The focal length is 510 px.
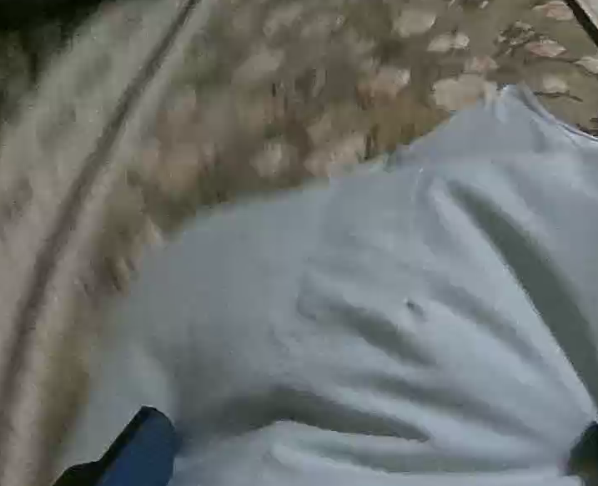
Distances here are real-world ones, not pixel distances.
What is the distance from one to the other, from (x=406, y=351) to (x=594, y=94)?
0.30 m

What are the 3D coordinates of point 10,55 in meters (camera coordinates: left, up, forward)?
(0.494, 0.314, 0.733)

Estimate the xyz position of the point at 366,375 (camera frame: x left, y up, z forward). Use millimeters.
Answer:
(-15, -30, 116)

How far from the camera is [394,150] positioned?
1.036ft

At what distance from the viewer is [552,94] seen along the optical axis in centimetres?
31.9

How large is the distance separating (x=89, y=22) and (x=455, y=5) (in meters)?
0.55

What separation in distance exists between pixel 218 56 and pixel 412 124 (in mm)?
239

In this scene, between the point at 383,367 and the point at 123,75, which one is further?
the point at 123,75

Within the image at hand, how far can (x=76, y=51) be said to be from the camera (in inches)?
24.56

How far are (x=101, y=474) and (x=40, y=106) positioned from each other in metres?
0.57

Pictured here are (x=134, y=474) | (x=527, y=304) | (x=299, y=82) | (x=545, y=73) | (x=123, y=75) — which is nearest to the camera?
(x=134, y=474)

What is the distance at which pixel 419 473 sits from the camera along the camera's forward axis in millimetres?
105

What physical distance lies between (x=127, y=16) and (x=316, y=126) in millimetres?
465

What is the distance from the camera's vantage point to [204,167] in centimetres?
36.3

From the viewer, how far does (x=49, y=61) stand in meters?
0.64

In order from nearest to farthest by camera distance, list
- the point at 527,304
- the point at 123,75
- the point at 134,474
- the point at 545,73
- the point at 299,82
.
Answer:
1. the point at 134,474
2. the point at 527,304
3. the point at 545,73
4. the point at 299,82
5. the point at 123,75

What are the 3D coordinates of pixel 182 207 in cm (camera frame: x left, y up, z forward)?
(7.9, 2.4, 34.2)

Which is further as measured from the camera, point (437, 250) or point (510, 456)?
point (437, 250)

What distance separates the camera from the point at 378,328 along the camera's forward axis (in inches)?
4.71

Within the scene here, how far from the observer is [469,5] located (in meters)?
0.43

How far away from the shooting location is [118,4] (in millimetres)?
712

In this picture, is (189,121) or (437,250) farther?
(189,121)

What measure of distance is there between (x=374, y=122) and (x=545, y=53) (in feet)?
0.52
